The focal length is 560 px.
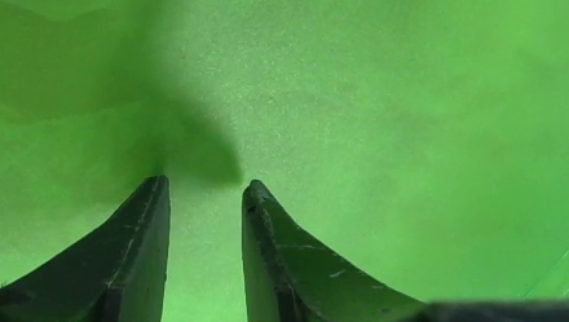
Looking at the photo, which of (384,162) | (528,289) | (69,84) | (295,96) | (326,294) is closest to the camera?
(326,294)

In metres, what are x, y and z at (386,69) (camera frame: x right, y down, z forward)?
(0.028, -0.026, 0.161)

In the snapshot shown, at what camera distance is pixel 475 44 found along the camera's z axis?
170 mm

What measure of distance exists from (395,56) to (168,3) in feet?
0.218

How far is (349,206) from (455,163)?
0.038 meters

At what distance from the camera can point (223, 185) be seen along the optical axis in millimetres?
157

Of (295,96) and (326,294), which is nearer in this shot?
(326,294)

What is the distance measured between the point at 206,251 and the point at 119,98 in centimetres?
5.4

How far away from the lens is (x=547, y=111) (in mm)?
193

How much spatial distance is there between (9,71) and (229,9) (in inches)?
2.14

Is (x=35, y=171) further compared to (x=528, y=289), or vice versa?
(x=528, y=289)

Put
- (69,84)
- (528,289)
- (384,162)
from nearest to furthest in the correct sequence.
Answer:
(69,84), (384,162), (528,289)

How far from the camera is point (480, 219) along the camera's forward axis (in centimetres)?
20.3

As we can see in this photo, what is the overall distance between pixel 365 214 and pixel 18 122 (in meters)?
0.107

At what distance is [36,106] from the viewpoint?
0.126 meters

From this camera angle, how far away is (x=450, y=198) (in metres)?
0.193

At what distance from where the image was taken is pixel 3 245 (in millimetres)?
138

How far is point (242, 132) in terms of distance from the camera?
0.497 feet

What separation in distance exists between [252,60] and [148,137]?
1.33 inches

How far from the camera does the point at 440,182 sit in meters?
0.189

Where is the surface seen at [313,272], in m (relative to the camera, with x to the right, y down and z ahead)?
(0.004, 0.017, 0.088)

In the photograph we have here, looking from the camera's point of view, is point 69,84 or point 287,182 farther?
point 287,182

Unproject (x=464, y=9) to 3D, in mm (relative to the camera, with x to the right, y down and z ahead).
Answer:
(50, -43, 163)
